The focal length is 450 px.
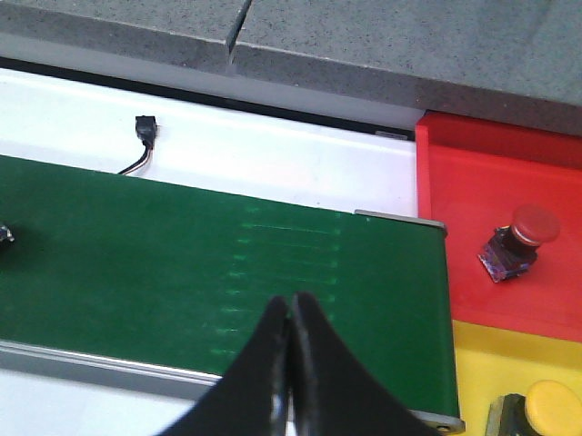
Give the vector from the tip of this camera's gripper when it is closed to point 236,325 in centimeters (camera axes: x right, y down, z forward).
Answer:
(-3.9, 5.1, 19.7)

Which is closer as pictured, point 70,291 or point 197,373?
point 197,373

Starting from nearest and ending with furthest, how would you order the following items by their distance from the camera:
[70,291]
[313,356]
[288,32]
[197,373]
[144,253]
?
[313,356], [197,373], [70,291], [144,253], [288,32]

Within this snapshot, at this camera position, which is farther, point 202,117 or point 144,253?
point 202,117

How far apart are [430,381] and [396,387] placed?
0.080 feet

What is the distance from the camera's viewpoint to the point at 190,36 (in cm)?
45.9

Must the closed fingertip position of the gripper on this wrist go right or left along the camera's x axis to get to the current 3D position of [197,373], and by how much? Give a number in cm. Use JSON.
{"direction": "left", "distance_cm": 6.2}

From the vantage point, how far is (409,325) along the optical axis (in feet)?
1.07

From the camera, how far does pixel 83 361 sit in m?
0.29

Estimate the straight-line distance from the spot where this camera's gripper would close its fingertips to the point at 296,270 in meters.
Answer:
0.23

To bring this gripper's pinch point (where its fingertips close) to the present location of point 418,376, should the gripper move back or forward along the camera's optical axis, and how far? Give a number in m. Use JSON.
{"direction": "forward", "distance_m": 0.187}

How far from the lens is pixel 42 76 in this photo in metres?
0.54

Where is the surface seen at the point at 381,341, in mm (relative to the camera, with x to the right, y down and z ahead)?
(66, 94, 316)

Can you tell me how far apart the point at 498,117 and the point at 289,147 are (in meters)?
0.23

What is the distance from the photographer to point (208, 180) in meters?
0.47

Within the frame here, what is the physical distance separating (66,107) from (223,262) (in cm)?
30.9

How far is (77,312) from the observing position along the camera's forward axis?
30.8 cm

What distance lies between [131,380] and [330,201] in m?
0.25

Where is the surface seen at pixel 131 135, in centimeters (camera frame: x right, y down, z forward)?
(-17.3, -7.9, 49.7)

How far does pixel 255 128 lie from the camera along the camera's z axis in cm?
52.5

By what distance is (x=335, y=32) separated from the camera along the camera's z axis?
0.49 m

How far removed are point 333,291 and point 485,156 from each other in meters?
0.30

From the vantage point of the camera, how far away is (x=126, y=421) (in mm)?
332

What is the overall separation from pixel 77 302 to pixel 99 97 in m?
0.30

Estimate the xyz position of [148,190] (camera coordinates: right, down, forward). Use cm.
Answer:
(-11.6, -1.4, 37.2)

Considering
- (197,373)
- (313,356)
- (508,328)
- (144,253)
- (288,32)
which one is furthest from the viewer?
(288,32)
